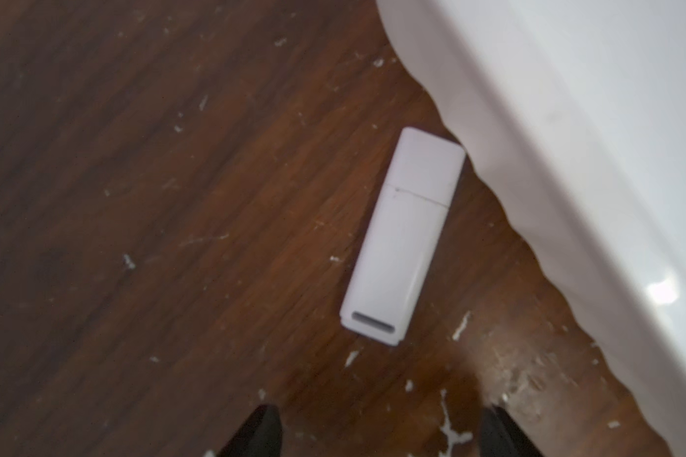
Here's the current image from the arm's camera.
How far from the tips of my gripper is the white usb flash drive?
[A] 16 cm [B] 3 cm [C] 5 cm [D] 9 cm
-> C
